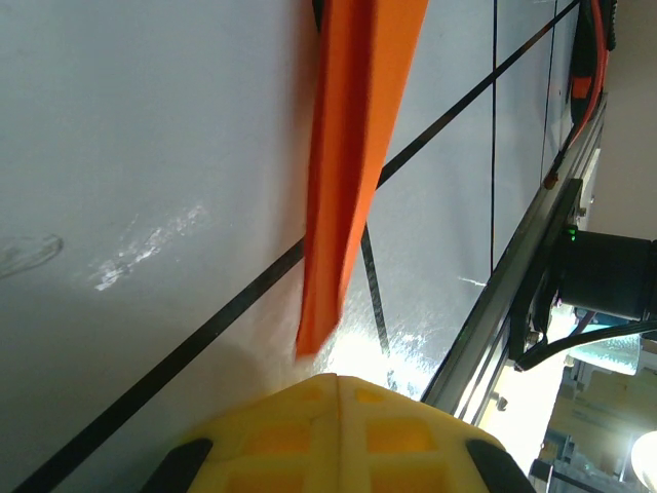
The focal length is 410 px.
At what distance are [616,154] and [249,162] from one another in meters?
0.642

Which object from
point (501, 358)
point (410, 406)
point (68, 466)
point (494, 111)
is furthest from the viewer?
point (501, 358)

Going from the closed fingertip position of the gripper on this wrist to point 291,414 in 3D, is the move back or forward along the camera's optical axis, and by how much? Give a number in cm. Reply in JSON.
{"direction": "back", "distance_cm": 2.2}

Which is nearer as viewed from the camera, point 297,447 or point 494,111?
point 297,447

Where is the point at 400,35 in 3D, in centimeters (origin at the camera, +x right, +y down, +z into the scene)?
(1.6, -4.7, 8.8)

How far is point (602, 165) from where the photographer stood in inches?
22.38

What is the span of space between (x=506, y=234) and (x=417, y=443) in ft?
0.579

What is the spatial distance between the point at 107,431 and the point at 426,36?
0.371ft

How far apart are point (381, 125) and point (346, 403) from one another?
0.191ft

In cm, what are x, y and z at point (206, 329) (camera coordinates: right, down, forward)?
(-2.0, 1.3, 6.7)

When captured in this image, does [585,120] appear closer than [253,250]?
No

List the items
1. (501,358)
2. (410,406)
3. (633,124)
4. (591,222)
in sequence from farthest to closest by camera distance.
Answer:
(591,222), (633,124), (501,358), (410,406)

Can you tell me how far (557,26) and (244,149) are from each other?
24.3cm

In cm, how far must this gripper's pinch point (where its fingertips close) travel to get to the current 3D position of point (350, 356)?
1.6

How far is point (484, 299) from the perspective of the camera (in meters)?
0.215

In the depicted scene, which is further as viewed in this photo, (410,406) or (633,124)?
(633,124)

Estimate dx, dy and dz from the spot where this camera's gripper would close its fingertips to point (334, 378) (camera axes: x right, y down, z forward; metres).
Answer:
(0.000, -0.006, -0.006)

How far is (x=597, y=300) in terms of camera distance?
0.992 ft

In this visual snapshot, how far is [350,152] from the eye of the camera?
84 millimetres

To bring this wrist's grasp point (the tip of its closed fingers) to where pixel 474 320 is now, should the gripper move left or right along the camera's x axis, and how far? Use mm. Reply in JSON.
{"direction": "right", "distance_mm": 75}

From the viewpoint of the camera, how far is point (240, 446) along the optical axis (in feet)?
0.208

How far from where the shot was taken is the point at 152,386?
61 mm

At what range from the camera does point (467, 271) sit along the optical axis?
17.7cm

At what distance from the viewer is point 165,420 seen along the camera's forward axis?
0.064 m

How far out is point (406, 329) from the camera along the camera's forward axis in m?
0.134

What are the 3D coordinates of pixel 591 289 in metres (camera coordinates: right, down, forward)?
(0.200, 0.030, 0.303)

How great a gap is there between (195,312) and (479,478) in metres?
0.048
